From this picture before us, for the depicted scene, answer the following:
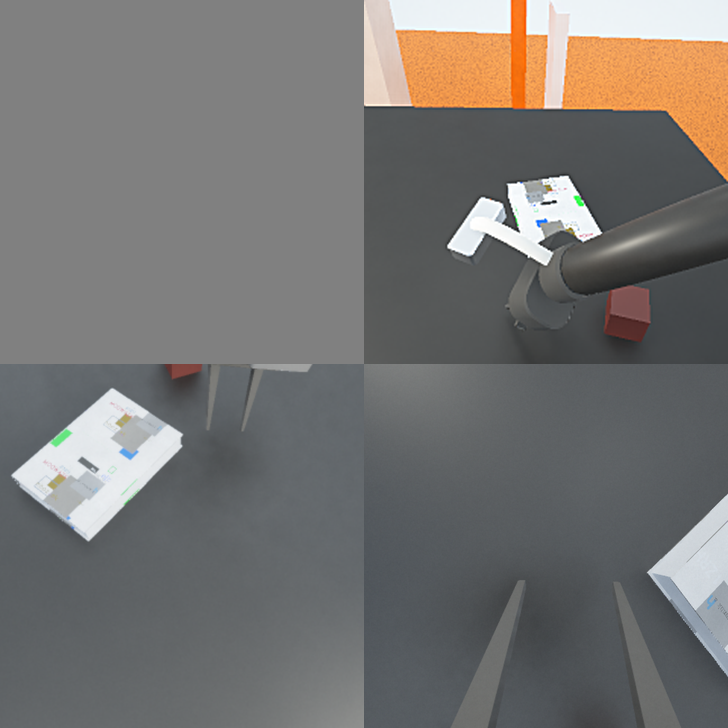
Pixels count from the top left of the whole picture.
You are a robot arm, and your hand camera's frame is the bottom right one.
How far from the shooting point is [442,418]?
13.1 cm

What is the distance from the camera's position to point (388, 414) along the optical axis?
5.03 inches

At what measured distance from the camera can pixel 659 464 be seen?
0.149 metres

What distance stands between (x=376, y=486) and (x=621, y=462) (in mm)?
133

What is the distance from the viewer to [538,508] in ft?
0.457

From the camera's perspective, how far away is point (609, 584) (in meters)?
0.147

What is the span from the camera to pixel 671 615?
15.3 centimetres

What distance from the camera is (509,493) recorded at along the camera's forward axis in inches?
5.39

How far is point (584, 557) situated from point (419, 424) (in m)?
0.112

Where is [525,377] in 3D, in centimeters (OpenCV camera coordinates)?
(-1.0, -9.4, 13.6)

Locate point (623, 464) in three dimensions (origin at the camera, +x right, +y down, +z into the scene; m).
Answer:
(0.049, -0.050, 0.146)

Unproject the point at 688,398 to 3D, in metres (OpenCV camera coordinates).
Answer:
(0.094, -0.097, 0.151)

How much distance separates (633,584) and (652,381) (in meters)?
0.129

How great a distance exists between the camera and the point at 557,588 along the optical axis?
0.142 metres

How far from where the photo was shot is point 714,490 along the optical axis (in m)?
0.156
